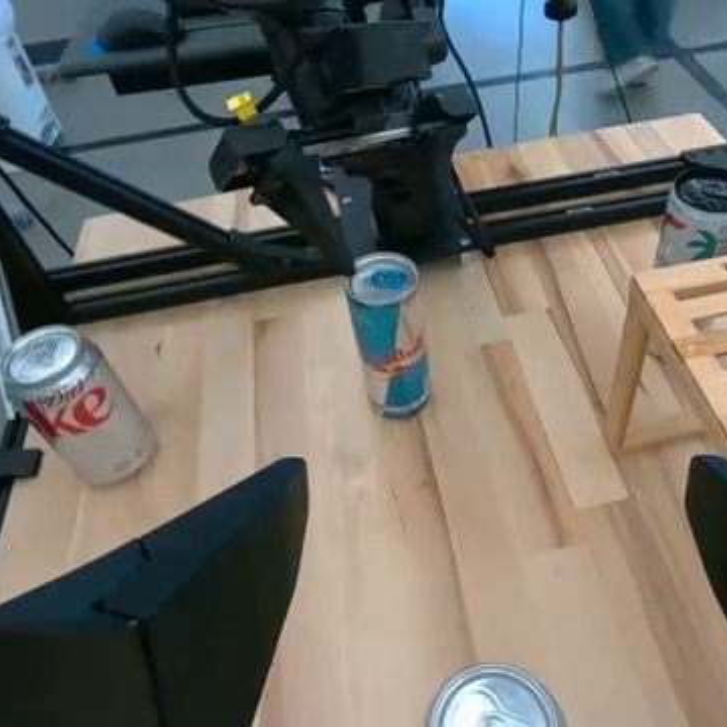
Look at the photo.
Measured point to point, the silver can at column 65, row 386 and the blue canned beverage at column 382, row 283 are 0.225 m apart.
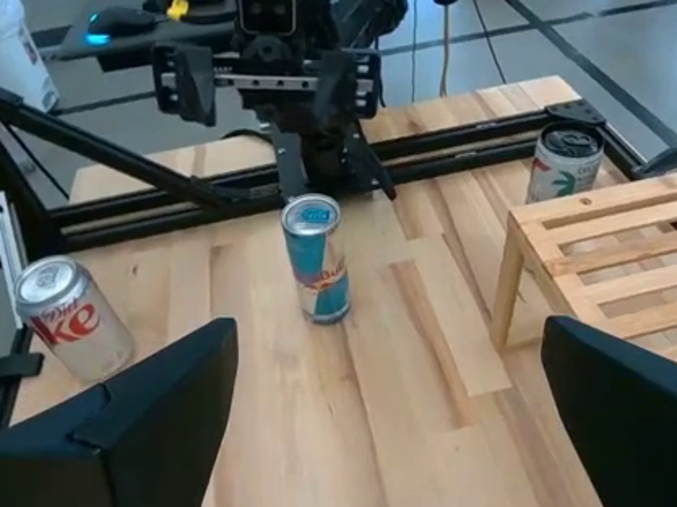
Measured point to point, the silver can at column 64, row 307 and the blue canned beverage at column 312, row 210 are 0.230 m apart.
